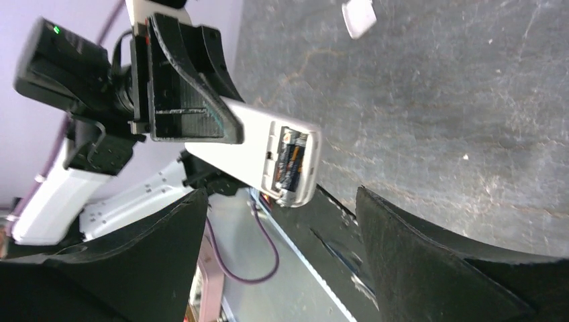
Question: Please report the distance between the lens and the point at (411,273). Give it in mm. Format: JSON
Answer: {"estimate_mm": 85}

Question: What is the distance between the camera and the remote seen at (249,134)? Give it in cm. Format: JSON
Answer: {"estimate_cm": 19.9}

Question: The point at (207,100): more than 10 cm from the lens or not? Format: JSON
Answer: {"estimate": true}

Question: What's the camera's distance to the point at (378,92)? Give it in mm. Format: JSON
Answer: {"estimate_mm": 331}

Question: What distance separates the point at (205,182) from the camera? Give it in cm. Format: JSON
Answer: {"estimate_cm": 44.3}

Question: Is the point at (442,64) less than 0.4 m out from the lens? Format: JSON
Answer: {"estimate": true}

